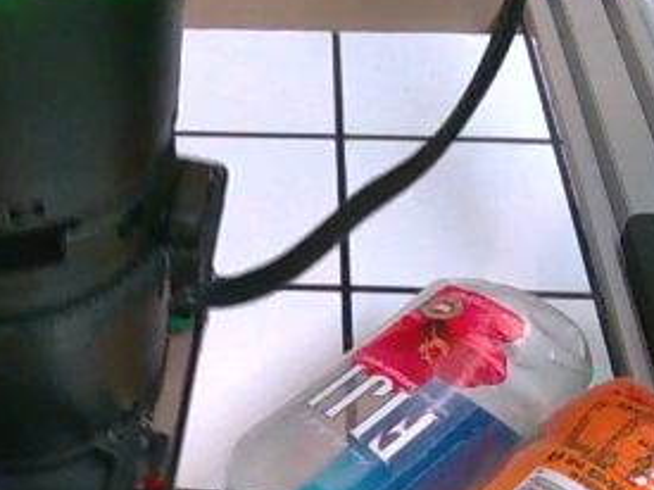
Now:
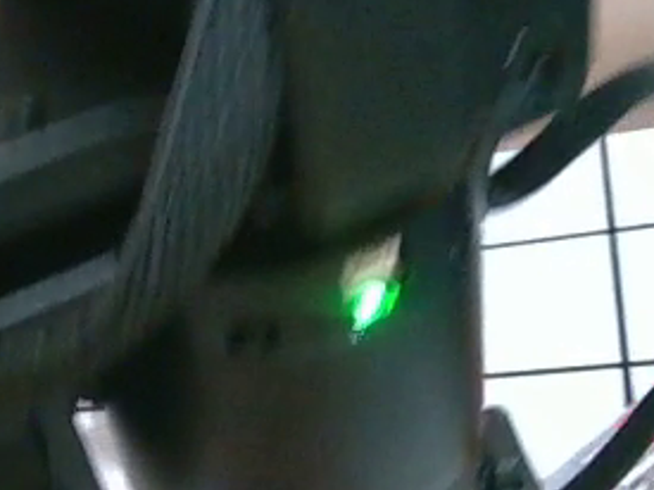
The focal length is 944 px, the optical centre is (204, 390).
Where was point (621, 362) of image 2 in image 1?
[342, 285]
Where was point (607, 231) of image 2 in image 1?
[335, 137]
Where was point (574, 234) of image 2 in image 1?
[303, 134]
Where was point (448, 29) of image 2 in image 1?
out of view
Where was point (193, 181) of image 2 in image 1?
out of view
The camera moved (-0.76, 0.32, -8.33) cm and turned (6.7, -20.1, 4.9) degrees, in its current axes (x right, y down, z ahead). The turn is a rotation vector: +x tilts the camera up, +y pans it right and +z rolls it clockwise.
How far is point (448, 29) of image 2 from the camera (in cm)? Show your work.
Match in image 1: out of view, so can't triangulate
Estimated depth ≈ 7.2 cm
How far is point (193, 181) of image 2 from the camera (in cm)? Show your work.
Match in image 1: out of view, so can't triangulate
Estimated depth ≈ 7.7 cm
